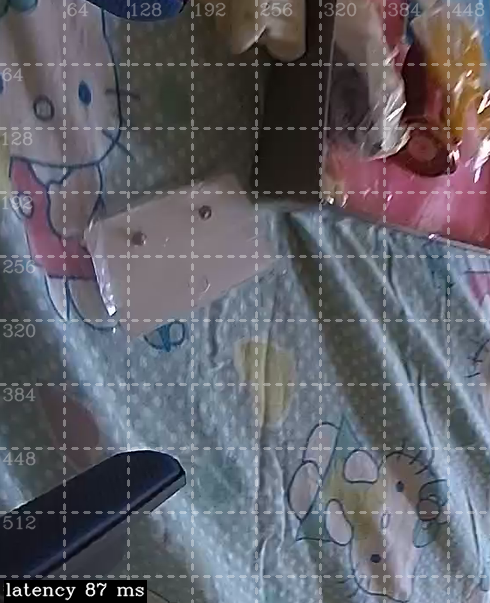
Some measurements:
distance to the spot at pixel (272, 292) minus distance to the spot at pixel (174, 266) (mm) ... 31
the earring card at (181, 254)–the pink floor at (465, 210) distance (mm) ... 177
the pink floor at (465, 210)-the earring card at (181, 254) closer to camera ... earring card
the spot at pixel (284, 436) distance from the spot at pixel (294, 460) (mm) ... 14
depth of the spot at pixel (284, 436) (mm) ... 226
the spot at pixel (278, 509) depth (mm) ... 229
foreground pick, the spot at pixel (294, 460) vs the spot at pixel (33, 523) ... spot at pixel (33, 523)
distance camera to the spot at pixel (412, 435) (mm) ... 255
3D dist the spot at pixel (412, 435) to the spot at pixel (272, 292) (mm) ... 108
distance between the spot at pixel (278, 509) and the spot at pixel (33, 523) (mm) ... 163
